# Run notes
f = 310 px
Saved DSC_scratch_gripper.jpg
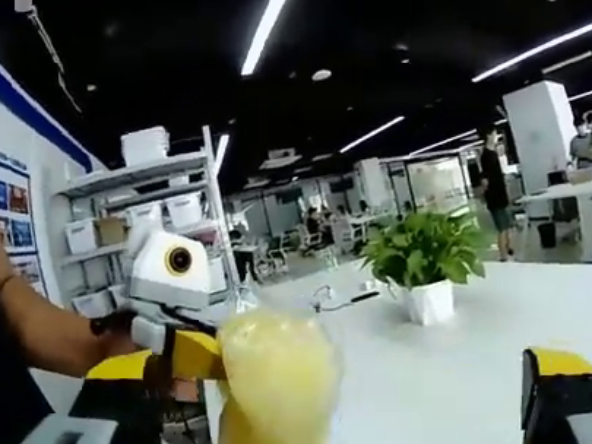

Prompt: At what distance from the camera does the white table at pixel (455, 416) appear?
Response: 1.3 feet

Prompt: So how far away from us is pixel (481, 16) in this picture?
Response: 7.3 feet

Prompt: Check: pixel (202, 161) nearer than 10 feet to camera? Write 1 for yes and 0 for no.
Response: 1

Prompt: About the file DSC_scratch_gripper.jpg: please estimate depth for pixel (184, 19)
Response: 6.7 feet

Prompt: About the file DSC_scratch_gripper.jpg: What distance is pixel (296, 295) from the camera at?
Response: 5.0 feet

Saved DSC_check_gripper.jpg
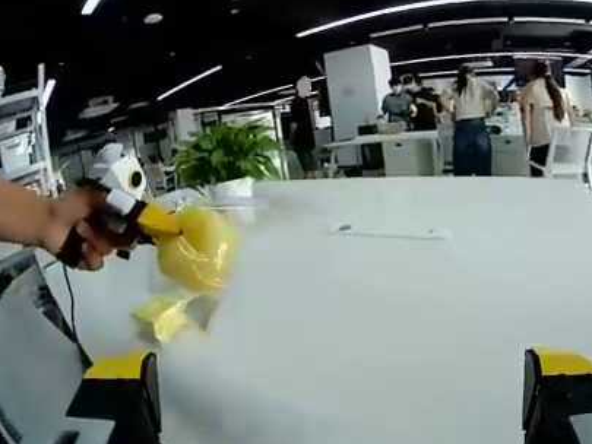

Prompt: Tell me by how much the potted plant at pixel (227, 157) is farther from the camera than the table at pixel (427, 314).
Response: 1.9 feet

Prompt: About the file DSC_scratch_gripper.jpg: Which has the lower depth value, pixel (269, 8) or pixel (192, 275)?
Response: Pixel (192, 275)

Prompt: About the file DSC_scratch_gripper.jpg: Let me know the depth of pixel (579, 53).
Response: 8.4 feet

